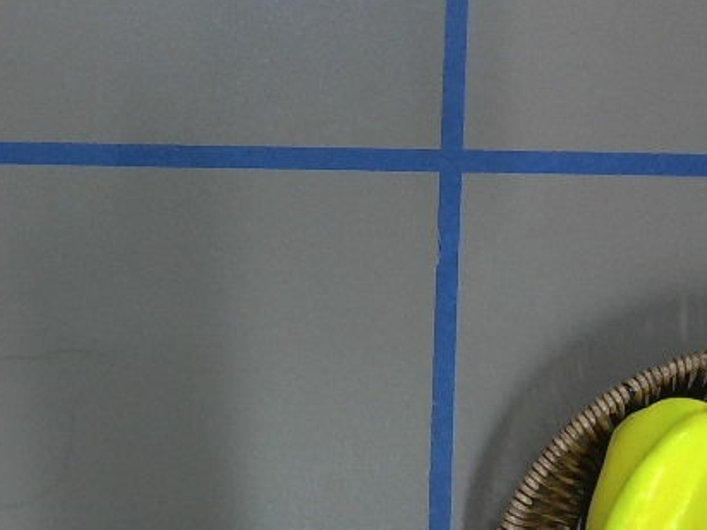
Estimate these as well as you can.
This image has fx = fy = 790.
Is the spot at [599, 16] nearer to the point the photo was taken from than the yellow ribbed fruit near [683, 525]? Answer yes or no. no
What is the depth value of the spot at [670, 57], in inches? 14.7 in
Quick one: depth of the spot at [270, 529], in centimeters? 35.7 cm
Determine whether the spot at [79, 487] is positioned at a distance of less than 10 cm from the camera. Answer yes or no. no
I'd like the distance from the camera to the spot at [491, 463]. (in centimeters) 36.3 cm
